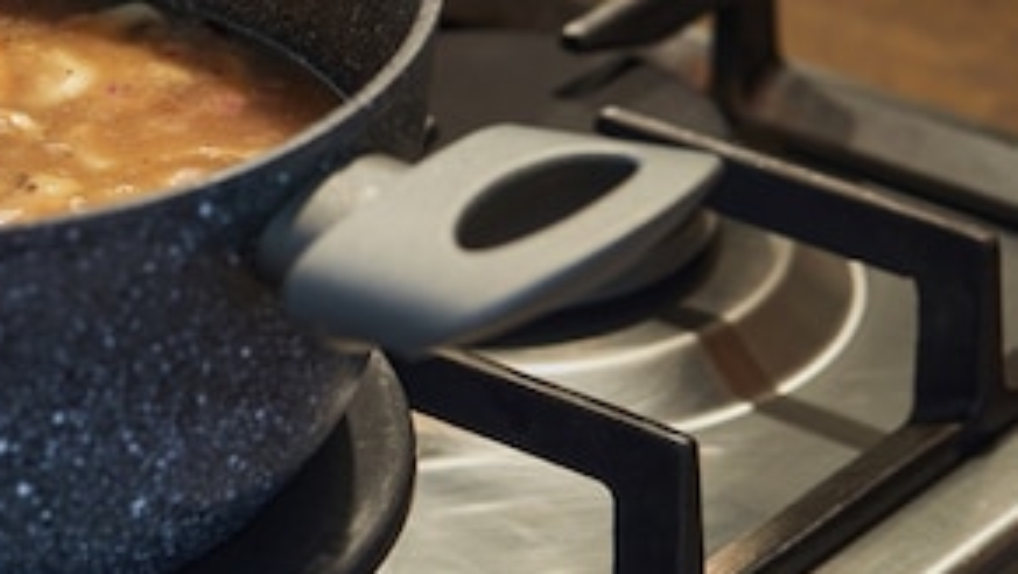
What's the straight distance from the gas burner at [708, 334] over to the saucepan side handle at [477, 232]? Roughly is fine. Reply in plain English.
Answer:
It's about 22 centimetres.
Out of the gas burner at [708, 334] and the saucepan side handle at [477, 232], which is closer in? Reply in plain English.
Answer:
The closer one is the saucepan side handle.
